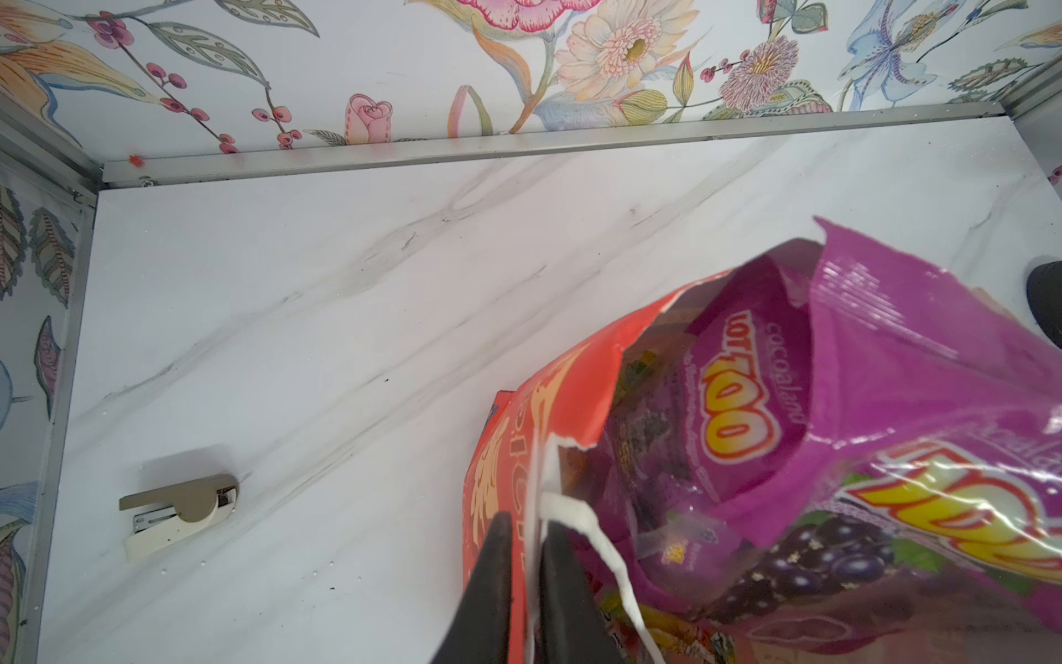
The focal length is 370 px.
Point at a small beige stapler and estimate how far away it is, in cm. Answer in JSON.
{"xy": [201, 501], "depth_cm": 25.9}
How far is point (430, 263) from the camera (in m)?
0.355
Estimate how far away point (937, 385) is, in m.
0.071
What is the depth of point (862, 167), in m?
0.459
